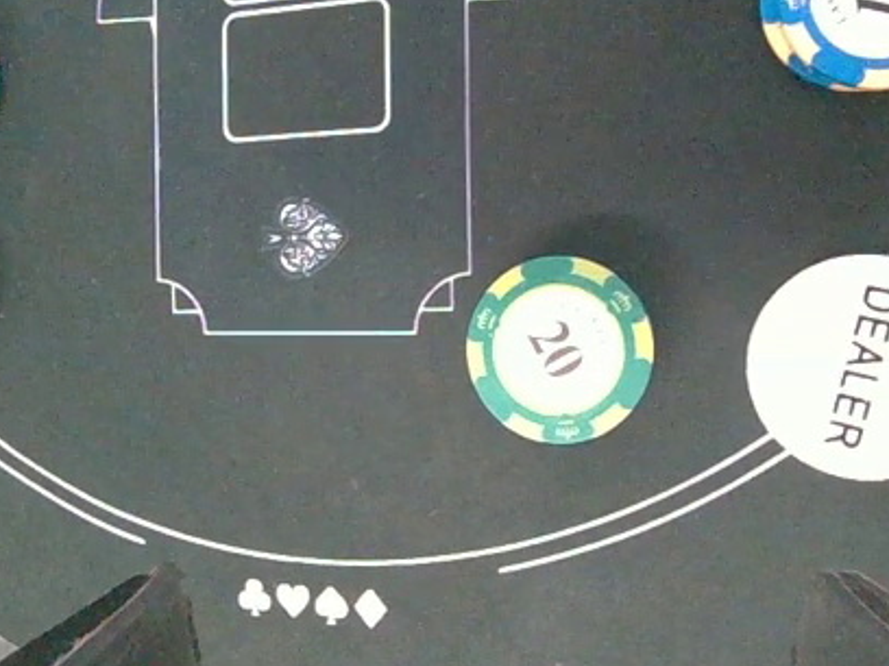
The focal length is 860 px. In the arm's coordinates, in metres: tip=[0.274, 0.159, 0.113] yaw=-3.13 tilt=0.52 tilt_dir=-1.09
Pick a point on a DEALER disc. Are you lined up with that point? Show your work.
DEALER disc: pixel (868, 368)
Where the gripper would land: (605, 466)
Gap right in the image ~ 0.055 m
Gap up in the image ~ 0.023 m
Image right, in the arm's axes = (cos(yaw), sin(yaw)) = (cos(-3.13), sin(-3.13)) = (-1.000, -0.012)
Image up, in the arm's axes = (-sin(yaw), cos(yaw)) = (0.012, -1.000)
Move = gap right * image right + gap up * image up = 0.055 * (-1.000, -0.012) + 0.023 * (0.012, -1.000) = (-0.055, -0.024) m
Target = tip + move = (0.274, 0.159) + (-0.055, -0.024) = (0.219, 0.135) m
Distance to move = sqrt((-0.055)**2 + (-0.024)**2) = 0.060 m
Lined up (within 0.02 m)? 0.060 >= 0.02, so no
